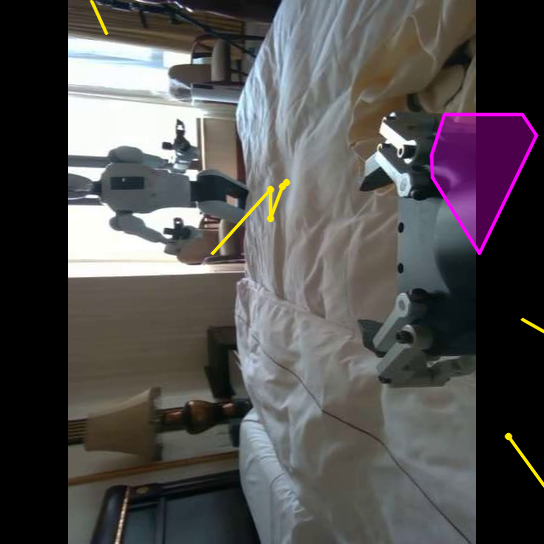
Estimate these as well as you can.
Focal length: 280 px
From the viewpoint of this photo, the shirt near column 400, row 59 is 0.45 meters away.
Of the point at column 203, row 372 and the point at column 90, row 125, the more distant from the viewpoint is the point at column 90, row 125.
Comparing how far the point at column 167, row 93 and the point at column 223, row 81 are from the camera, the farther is the point at column 167, row 93.
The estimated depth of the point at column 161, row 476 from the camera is 1.62 meters.
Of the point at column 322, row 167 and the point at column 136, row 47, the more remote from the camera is the point at column 136, row 47.
